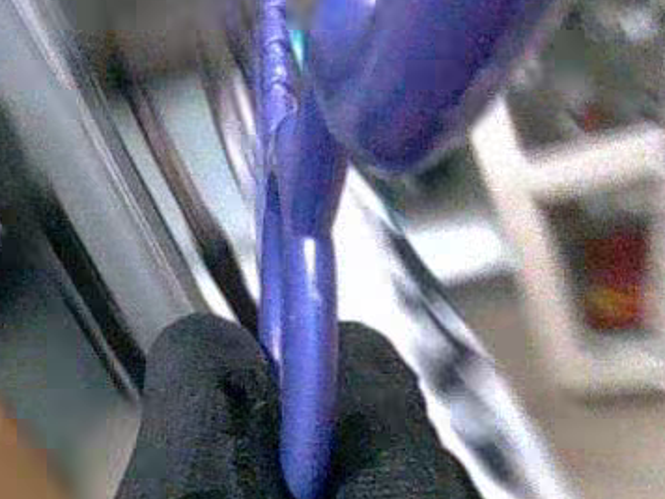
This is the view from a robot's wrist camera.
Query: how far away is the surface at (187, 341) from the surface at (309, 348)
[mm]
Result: Roughly 17 mm
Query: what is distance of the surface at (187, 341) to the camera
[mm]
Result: Roughly 81 mm
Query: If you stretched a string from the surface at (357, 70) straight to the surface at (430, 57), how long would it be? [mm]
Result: Roughly 6 mm
